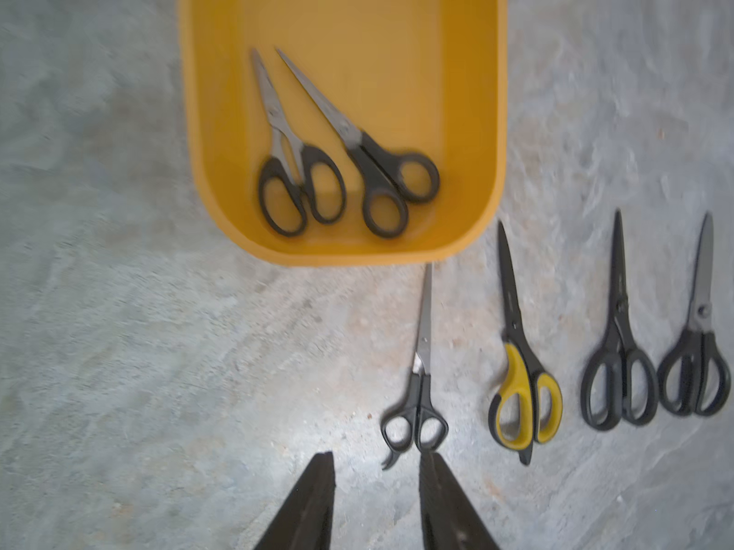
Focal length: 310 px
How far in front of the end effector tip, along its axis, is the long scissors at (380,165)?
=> Depth-wise, along the approach, the long scissors at (380,165) lies in front of the fingers by 164 mm.
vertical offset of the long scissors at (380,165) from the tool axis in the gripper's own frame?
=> The up/down move of the end effector in its own frame that lines it up with the long scissors at (380,165) is 62 mm up.
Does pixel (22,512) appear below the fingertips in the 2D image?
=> Yes.
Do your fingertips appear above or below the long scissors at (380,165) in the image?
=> In the image, the fingertips are below the long scissors at (380,165).
